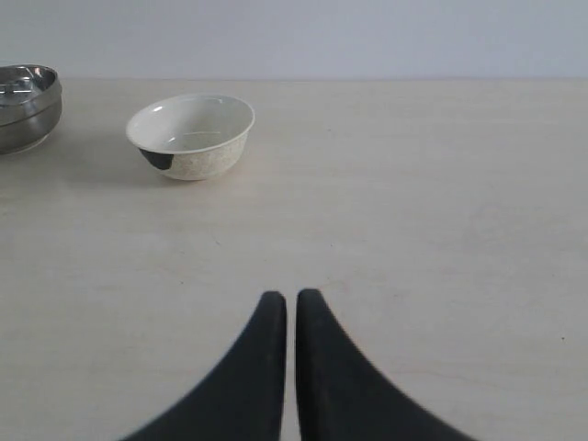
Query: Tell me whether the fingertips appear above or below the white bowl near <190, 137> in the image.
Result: below
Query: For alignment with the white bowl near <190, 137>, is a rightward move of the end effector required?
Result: nope
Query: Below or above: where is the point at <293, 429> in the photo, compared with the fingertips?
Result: below
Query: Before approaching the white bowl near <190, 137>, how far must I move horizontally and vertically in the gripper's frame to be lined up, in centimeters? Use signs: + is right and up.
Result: -10.8, -3.6
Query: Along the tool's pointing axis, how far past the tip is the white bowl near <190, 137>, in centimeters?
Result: 39.6
